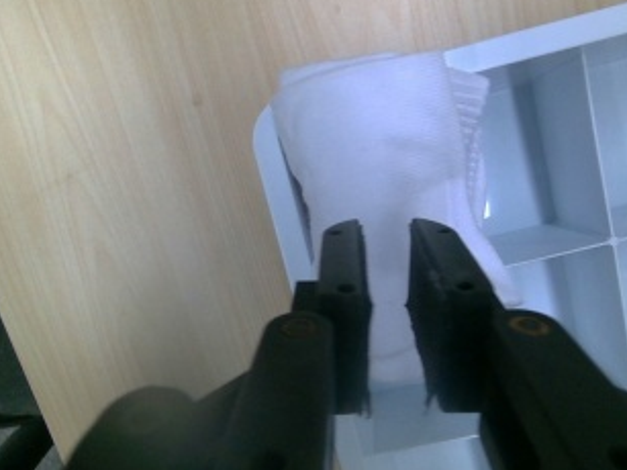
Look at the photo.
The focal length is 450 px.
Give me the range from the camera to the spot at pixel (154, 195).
9.6 inches

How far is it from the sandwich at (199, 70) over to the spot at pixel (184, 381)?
I can't see the sandwich here.

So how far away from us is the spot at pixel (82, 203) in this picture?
9.8 inches

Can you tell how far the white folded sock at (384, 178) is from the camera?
5.2 inches

